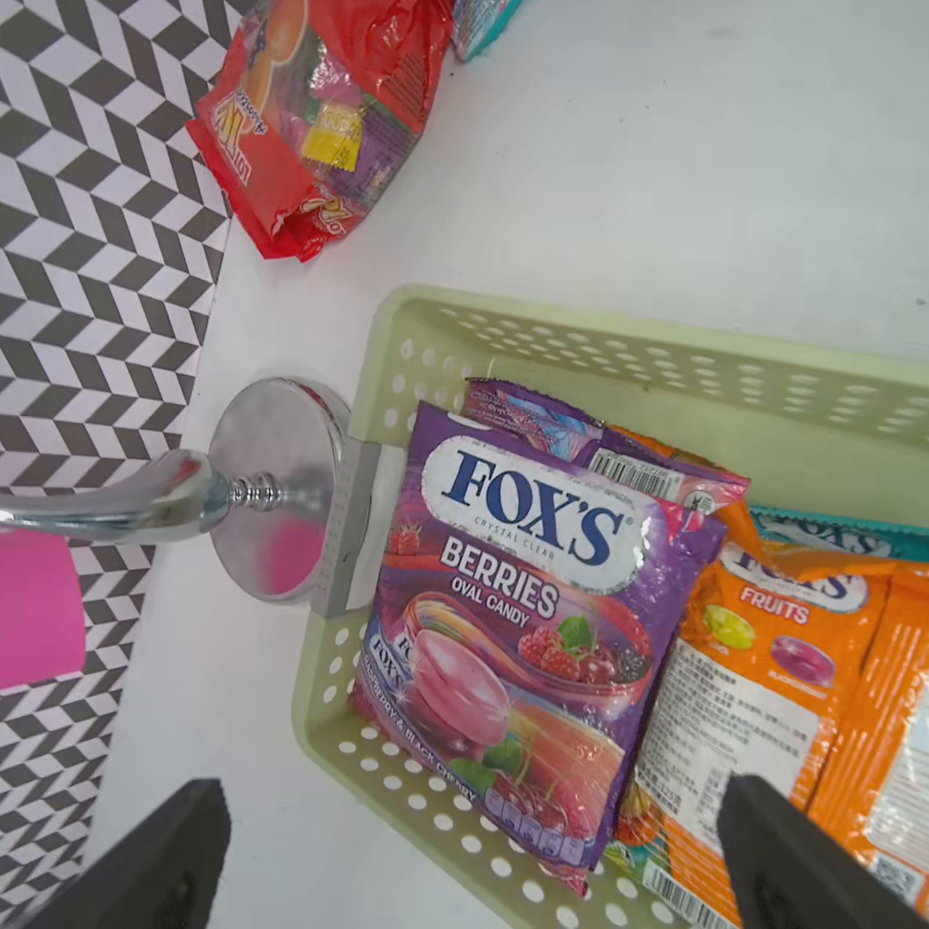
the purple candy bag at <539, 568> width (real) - 115 millimetres
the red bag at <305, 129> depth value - 278 millimetres
